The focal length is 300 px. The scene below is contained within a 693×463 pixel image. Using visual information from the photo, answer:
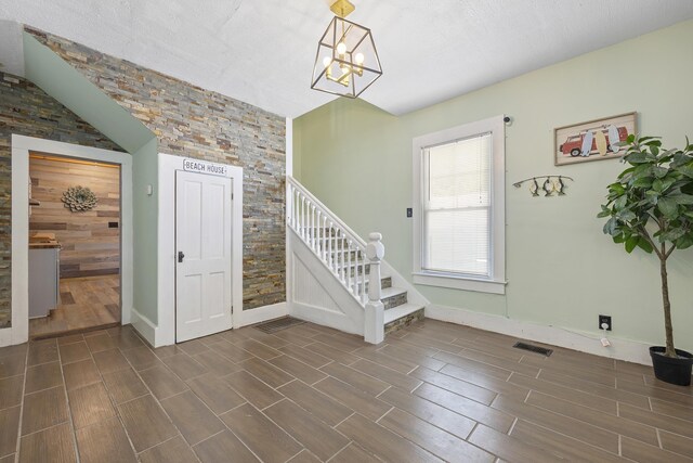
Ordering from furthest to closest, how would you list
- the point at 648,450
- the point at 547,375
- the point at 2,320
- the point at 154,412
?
the point at 2,320
the point at 547,375
the point at 154,412
the point at 648,450

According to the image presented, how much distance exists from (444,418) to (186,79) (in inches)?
157

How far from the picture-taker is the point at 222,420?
1940 mm

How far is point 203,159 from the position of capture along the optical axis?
348 centimetres

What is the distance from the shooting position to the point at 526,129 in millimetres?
3316

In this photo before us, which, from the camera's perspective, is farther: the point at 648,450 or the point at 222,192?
the point at 222,192

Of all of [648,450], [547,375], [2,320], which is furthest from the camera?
[2,320]

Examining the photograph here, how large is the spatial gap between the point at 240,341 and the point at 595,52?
467cm

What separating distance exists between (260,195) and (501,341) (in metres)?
3.40

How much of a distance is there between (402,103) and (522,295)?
279 cm

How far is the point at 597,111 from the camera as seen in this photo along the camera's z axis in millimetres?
2918

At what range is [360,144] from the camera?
490cm

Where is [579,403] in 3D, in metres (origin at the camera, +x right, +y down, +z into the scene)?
(1.64, 1.21, 2.10)

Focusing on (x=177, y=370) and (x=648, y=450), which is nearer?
(x=648, y=450)

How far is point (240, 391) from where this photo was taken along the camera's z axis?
228cm

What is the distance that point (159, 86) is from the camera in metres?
3.17

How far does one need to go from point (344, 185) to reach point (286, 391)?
11.5 ft

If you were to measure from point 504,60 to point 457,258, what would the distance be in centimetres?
225

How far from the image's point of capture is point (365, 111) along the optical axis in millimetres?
4824

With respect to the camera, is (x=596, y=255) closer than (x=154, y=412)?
No

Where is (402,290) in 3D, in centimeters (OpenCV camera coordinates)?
(80, 84, 432)

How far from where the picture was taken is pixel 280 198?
4.25 metres

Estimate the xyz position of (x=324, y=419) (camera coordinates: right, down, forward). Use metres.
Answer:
(-0.14, 1.21, 1.94)
